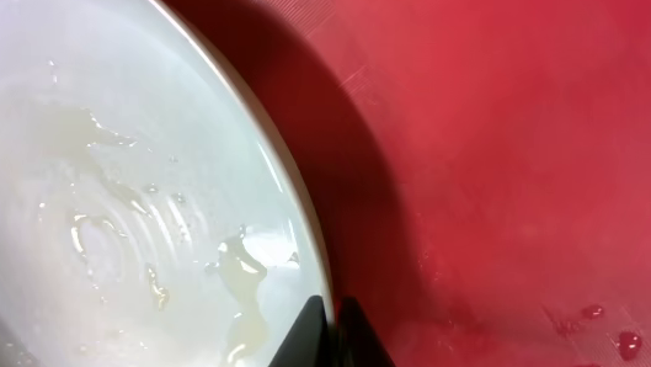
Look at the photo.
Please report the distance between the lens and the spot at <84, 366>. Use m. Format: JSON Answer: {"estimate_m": 0.141}
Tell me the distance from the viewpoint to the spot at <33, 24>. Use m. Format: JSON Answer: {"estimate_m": 0.103}
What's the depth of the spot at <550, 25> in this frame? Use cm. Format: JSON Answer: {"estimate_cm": 6.9}
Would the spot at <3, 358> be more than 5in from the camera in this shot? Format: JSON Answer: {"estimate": true}
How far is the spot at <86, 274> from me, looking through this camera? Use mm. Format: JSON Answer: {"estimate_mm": 129}
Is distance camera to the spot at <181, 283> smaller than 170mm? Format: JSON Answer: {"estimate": true}
